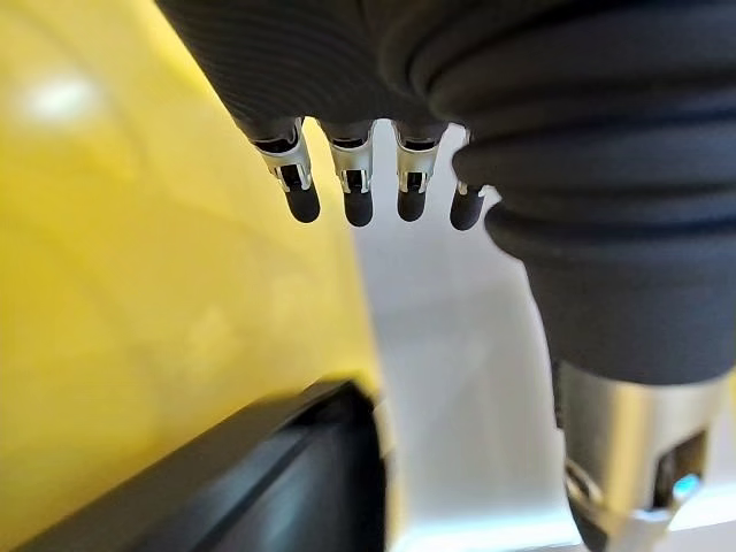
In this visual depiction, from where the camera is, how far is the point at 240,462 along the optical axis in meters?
0.138

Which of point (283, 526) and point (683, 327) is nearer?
point (683, 327)

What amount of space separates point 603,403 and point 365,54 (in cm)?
7.7

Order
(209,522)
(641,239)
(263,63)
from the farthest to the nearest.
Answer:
(209,522)
(263,63)
(641,239)

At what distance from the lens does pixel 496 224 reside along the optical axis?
6.5 cm

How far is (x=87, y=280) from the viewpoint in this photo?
0.598 ft

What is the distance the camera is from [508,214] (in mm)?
63

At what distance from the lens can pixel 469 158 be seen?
0.205 ft

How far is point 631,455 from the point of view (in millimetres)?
65

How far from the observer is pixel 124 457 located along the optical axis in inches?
7.00

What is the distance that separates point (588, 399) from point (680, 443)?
0.015m

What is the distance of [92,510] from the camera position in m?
0.115

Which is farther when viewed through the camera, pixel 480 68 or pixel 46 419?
pixel 46 419

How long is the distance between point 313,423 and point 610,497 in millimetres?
137

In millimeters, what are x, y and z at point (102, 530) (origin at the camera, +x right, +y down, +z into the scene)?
(-77, 66, 102)

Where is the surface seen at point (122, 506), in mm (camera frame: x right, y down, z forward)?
(-80, 66, 113)

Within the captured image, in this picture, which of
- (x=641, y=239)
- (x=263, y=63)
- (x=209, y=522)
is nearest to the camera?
(x=641, y=239)

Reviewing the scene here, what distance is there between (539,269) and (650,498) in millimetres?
49

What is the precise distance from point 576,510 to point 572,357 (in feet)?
0.126

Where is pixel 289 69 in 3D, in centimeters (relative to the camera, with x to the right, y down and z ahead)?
(-1.7, -4.5, 7.2)

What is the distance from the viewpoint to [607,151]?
0.045 metres

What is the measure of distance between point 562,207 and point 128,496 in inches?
5.93

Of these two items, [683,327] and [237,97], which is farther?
[237,97]
